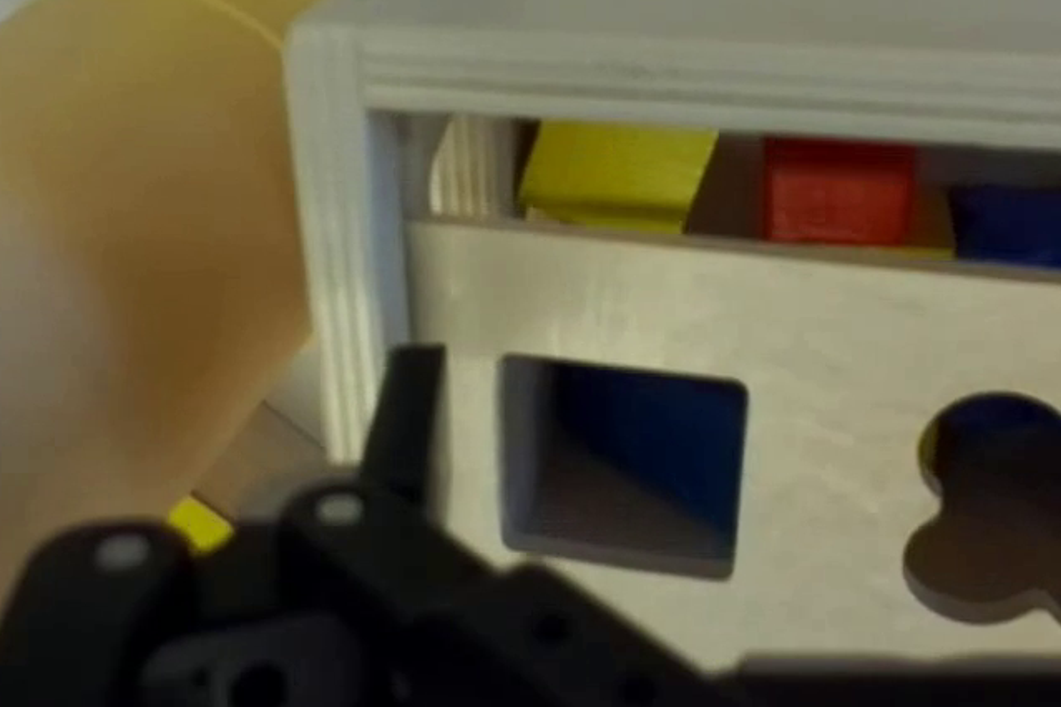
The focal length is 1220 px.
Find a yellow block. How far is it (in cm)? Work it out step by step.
Location: (610, 175)
Endpoints: (525, 169), (702, 182)
Span in pixels = √((702 − 525)² + (182 − 169)²) = 177 px
True span ≈ 3.1 cm
Distance = focal length × true span ÷ span in pixels = 1220 × 3.1 ÷ 177 = 21.4 cm
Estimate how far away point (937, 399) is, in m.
0.159
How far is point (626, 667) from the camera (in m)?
0.087
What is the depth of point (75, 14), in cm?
23.2
